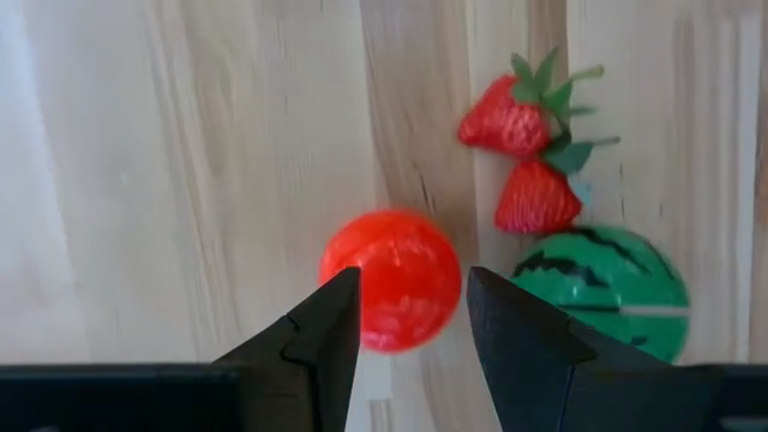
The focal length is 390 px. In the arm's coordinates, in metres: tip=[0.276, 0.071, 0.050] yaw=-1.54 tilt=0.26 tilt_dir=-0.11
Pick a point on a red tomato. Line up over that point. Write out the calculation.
Red tomato: at (390, 244)
Spot straight below the gripper: (412, 266)
Gap right in the image: about -0.008 m
Gap up in the image: about 0.008 m
Image right, in the arm's axes = (cos(yaw), sin(yaw)) = (cos(-1.54), sin(-1.54)) = (0.031, -1.000)
Image up, in the arm's axes = (-sin(yaw), cos(yaw)) = (1.000, 0.031)
Move = gap right * image right + gap up * image up = -0.008 * (0.031, -1.000) + 0.008 * (1.000, 0.031) = (0.008, 0.008) m
Target = tip + move = (0.276, 0.071) + (0.008, 0.008) = (0.284, 0.079) m
Length of the move = sqrt(0.008^2 + 0.008^2) = 0.011 m
Lined up already (within 0.02 m)? 0.011 < 0.02, so yes
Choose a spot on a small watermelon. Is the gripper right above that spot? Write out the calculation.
Small watermelon: at (593, 269)
Spot straight below the gripper: (412, 266)
Gap right in the image: about 0.063 m
Gap up in the image: about 0.000 m
Image right, in the arm's axes = (cos(yaw), sin(yaw)) = (cos(-1.54), sin(-1.54)) = (0.031, -1.000)
Image up, in the arm's axes = (-sin(yaw), cos(yaw)) = (1.000, 0.031)
Move = gap right * image right + gap up * image up = 0.063 * (0.031, -1.000) + 0.000 * (1.000, 0.031) = (0.002, -0.063) m
Target = tip + move = (0.276, 0.071) + (0.002, -0.063) = (0.278, 0.008) m
Length of the move = sqrt(0.002^2 + (-0.063)^2) = 0.063 m
Lined up (within 0.02 m)? 0.063 >= 0.02, so no
